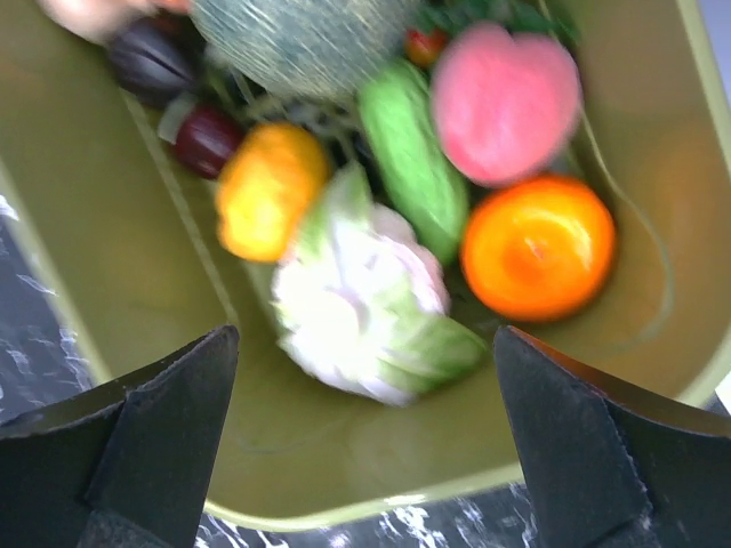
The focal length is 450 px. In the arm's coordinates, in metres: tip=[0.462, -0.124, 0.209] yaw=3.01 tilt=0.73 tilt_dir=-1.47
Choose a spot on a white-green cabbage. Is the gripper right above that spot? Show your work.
White-green cabbage: pixel (361, 299)
Going straight down, the gripper lands at: (403, 286)
Gap right in the picture ≈ -0.022 m
Gap up in the picture ≈ -0.007 m
Picture right, in the arm's axes = (cos(yaw), sin(yaw)) = (cos(3.01), sin(3.01)) = (-0.991, 0.131)
Picture up, in the arm's axes = (-sin(yaw), cos(yaw)) = (-0.131, -0.991)
Move = gap right × picture right + gap up × picture up = -0.022 × (-0.991, 0.131) + (-0.007) × (-0.131, -0.991) = (0.023, 0.004) m
New position = tip + move = (0.462, -0.124) + (0.023, 0.004) = (0.485, -0.120) m
Distance to move = √(0.023² + 0.004²) = 0.023 m
Lined up (within 0.02 m)? 0.023 ≥ 0.02, so no
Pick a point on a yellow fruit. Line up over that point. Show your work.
Yellow fruit: pixel (275, 176)
Going straight down, the gripper lands at: (403, 286)
Gap right in the picture ≈ -0.079 m
Gap up in the picture ≈ 0.061 m
Picture right, in the arm's axes = (cos(yaw), sin(yaw)) = (cos(3.01), sin(3.01)) = (-0.991, 0.131)
Picture up, in the arm's axes = (-sin(yaw), cos(yaw)) = (-0.131, -0.991)
Move = gap right × picture right + gap up × picture up = -0.079 × (-0.991, 0.131) + 0.061 × (-0.131, -0.991) = (0.070, -0.071) m
New position = tip + move = (0.462, -0.124) + (0.070, -0.071) = (0.532, -0.195) m
Distance to move = √(0.070² + (-0.071)²) = 0.100 m
Already lined up (within 0.02 m)? 0.100 ≥ 0.02, so no
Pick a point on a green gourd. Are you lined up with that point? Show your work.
Green gourd: pixel (425, 187)
Going straight down, the gripper lands at: (403, 286)
Gap right in the picture ≈ 0.008 m
Gap up in the picture ≈ 0.053 m
Picture right, in the arm's axes = (cos(yaw), sin(yaw)) = (cos(3.01), sin(3.01)) = (-0.991, 0.131)
Picture up, in the arm's axes = (-sin(yaw), cos(yaw)) = (-0.131, -0.991)
Move = gap right × picture right + gap up × picture up = 0.008 × (-0.991, 0.131) + 0.053 × (-0.131, -0.991) = (-0.015, -0.051) m
New position = tip + move = (0.462, -0.124) + (-0.015, -0.051) = (0.447, -0.175) m
Distance to move = √((-0.015)² + (-0.051)²) = 0.053 m
Lined up (within 0.02 m)? 0.053 ≥ 0.02, so no
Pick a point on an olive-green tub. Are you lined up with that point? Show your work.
Olive-green tub: pixel (115, 231)
Going straight down, the gripper lands at: (403, 286)
Gap right in the picture ≈ -0.157 m
Gap up in the picture ≈ 0.032 m
Picture right, in the arm's axes = (cos(yaw), sin(yaw)) = (cos(3.01), sin(3.01)) = (-0.991, 0.131)
Picture up, in the arm's axes = (-sin(yaw), cos(yaw)) = (-0.131, -0.991)
Move = gap right × picture right + gap up × picture up = -0.157 × (-0.991, 0.131) + 0.032 × (-0.131, -0.991) = (0.151, -0.052) m
New position = tip + move = (0.462, -0.124) + (0.151, -0.052) = (0.613, -0.176) m
Distance to move = √(0.151² + (-0.052)²) = 0.160 m
Lined up (within 0.02 m)? 0.160 ≥ 0.02, so no
